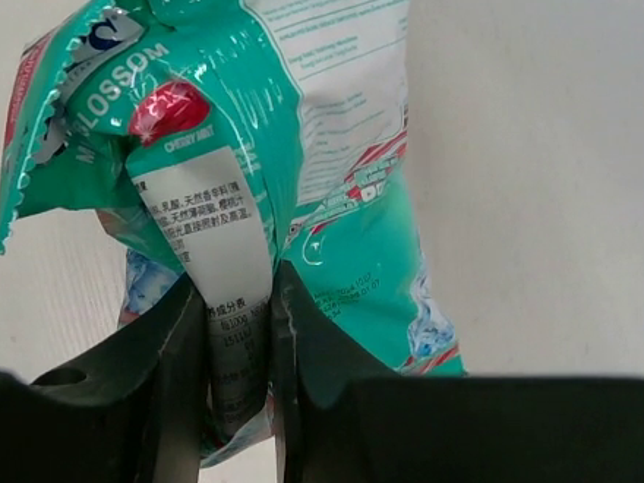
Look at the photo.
Looking at this photo, is the point at x=73, y=177 or the point at x=452, y=289 farther from where the picture was taken? Reply in plain English. -> My answer is the point at x=452, y=289.
What distance separates the point at x=300, y=299 from the camera, in centimeters? Reply in plain English. -> Approximately 11.4 cm.
Checking: how far is the point at x=59, y=155 from my camera right now, in centimeters? Reply in plain English. -> About 10.3 cm from the camera.
Which lies at a shorter distance from the camera: the point at x=70, y=227 or the point at x=272, y=123? Reply in plain English. -> Looks like the point at x=272, y=123.
Check whether the distance from the camera to the point at x=265, y=104 is below 5.5 cm. (yes/no) -> no
